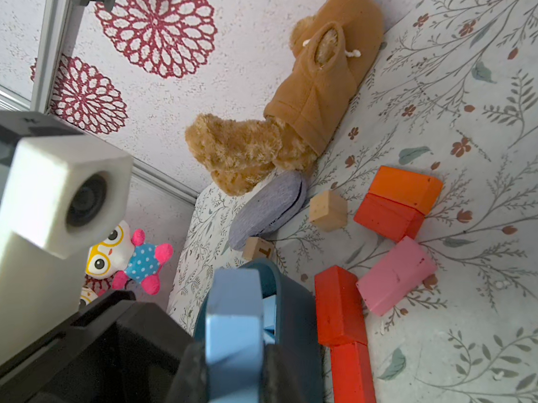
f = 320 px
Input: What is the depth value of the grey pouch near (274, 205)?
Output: 0.429 m
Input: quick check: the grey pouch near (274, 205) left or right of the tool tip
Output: Right
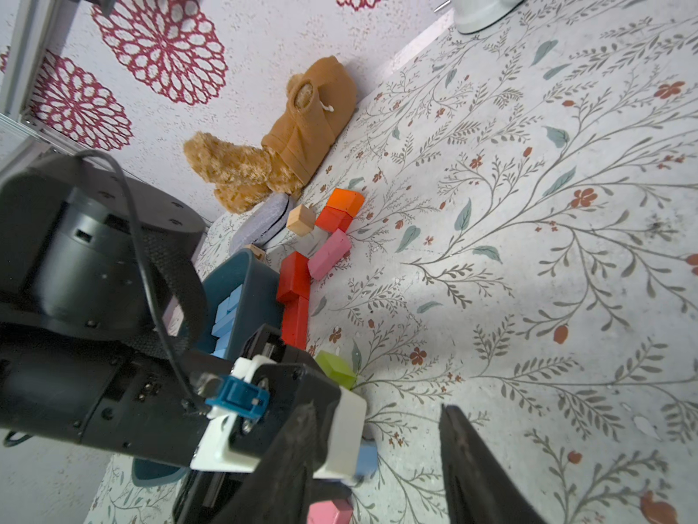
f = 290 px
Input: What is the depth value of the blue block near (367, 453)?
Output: 0.215 m
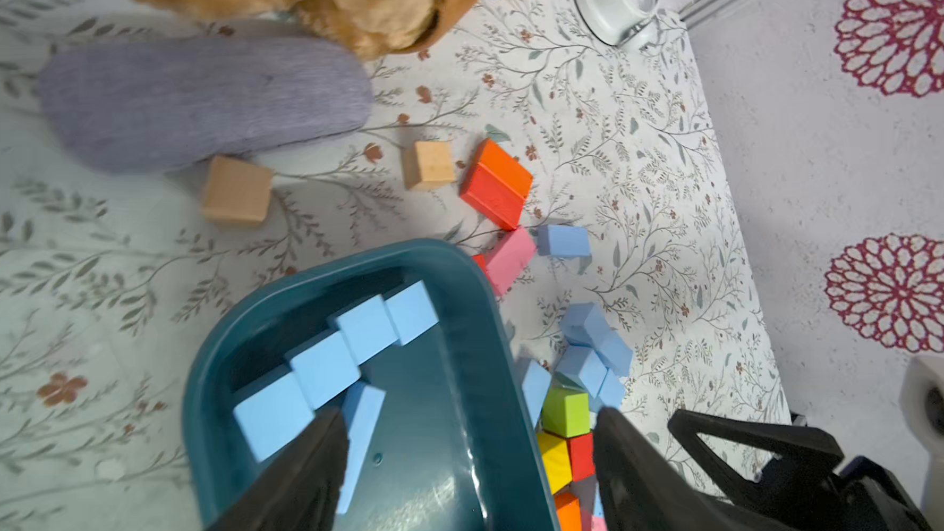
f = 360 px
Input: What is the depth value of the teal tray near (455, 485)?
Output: 0.253 m
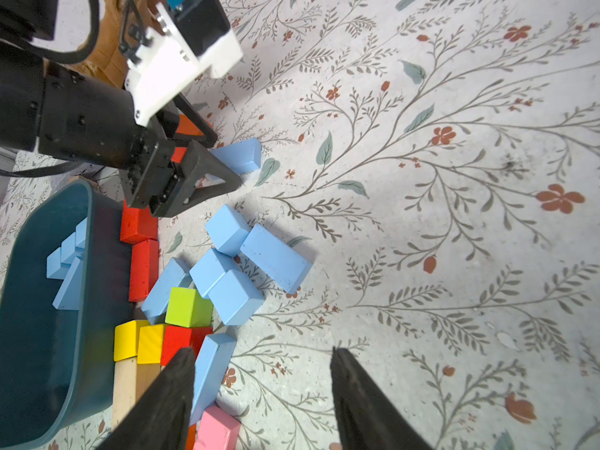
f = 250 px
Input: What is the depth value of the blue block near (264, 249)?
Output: 0.220 m
